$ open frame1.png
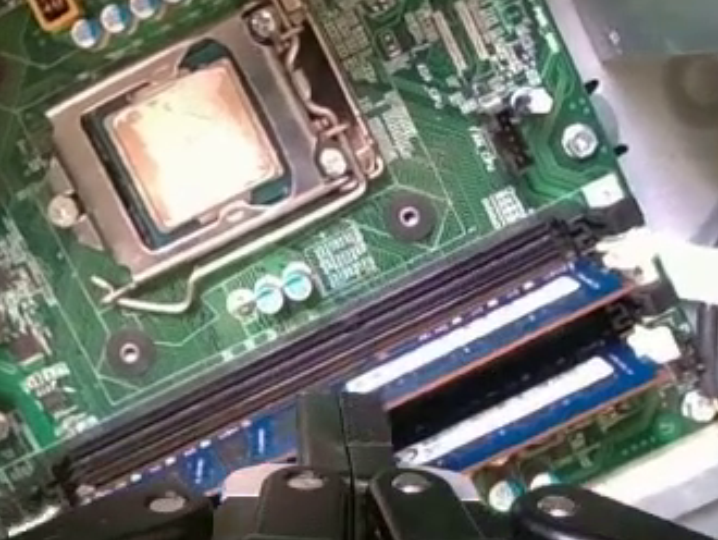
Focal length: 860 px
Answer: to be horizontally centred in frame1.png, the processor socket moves right.
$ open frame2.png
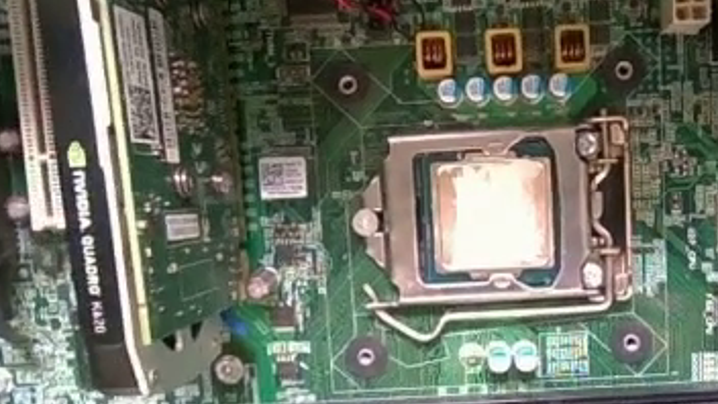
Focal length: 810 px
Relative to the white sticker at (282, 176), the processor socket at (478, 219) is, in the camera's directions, 5.4 cm to the right, 1.2 cm down and 0.4 cm back.
